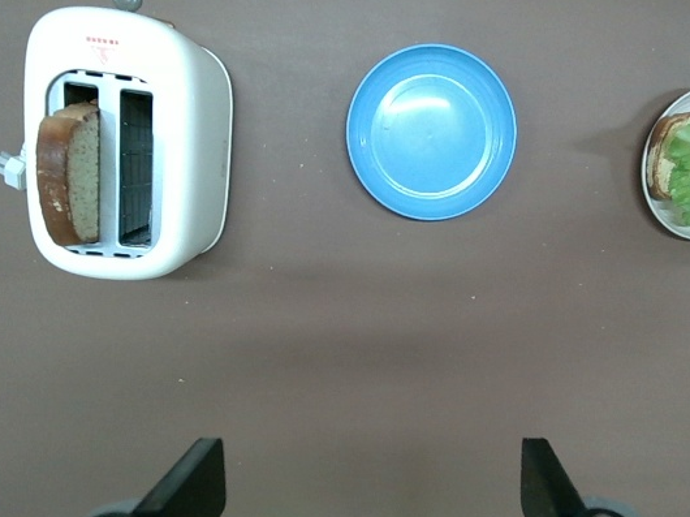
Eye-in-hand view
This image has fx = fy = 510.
### Do you know how far the fingertips are from the toaster at (x=160, y=90)?
About 36.8 cm.

### From the camera, how far is the slice at (x=68, y=134)?
About 36.0 cm.

### What planar nudge makes the fingers point straight at the slice at (x=68, y=134)?
23.4 cm left, then 13.3 cm up.

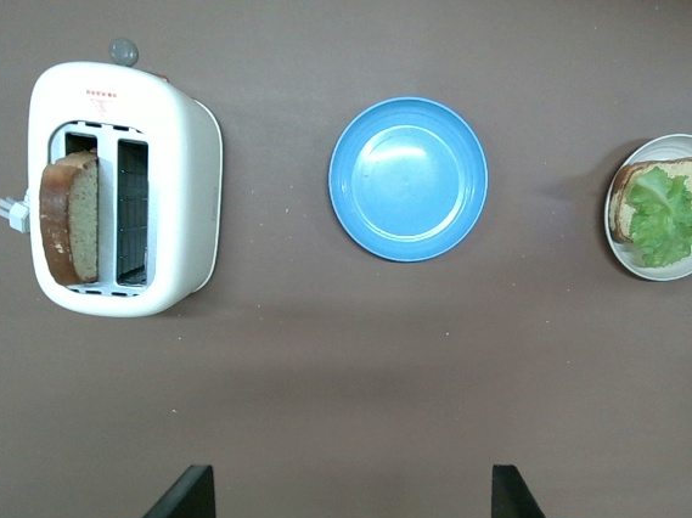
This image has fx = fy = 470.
### Do you know how far the fingertips are from the slice at (x=68, y=185)?
About 33.8 cm.

### From the camera, how far is the toaster at (x=155, y=139)?
About 40.8 cm.

### What planar nudge makes the fingers point straight at the toaster at (x=155, y=139)?
19.1 cm left, then 17.8 cm up.

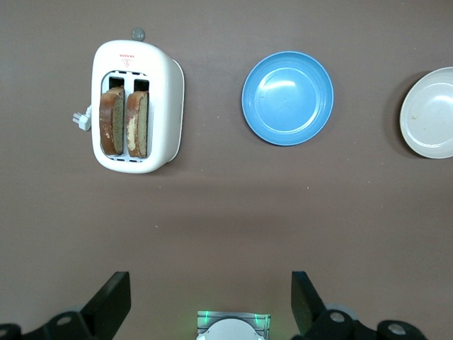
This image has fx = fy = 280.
### Do you know how far the fingertips are from the slice at (x=112, y=99)?
About 34.7 cm.

